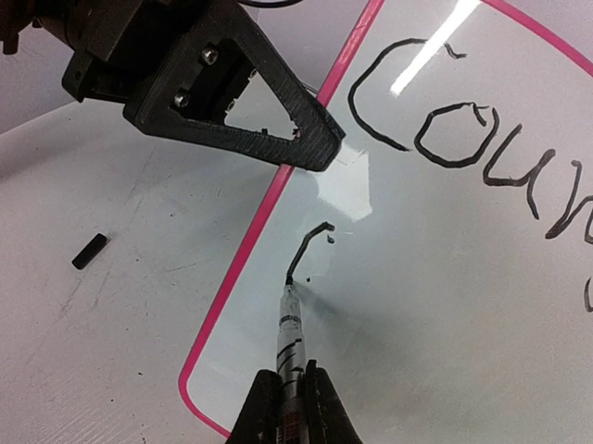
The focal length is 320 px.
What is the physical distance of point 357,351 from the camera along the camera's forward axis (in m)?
0.140

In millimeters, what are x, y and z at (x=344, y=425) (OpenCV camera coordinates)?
(12, 46, 61)

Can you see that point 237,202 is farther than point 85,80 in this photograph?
Yes

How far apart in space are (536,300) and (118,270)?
0.316 metres

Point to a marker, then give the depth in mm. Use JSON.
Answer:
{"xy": [289, 338], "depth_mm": 106}

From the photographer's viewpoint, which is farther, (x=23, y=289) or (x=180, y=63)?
(x=23, y=289)

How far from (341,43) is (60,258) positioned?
0.561m

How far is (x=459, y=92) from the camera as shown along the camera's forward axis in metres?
0.110

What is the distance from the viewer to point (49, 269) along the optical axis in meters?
0.250

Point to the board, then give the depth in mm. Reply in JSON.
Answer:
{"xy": [435, 278], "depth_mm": 125}

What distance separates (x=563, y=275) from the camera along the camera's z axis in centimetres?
10.6

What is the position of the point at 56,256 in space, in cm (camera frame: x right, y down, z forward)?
(-23.5, 3.4, 26.1)

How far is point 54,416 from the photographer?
6.67 inches

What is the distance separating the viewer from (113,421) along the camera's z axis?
0.183 meters

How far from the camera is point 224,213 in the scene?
342mm

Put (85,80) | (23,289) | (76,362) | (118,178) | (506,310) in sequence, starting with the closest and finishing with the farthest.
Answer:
(85,80) < (506,310) < (76,362) < (23,289) < (118,178)

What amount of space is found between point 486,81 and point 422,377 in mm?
137

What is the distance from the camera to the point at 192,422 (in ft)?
0.654

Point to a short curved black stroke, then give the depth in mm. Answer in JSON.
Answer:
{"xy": [301, 248], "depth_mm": 139}

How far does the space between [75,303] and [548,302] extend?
33.8 cm
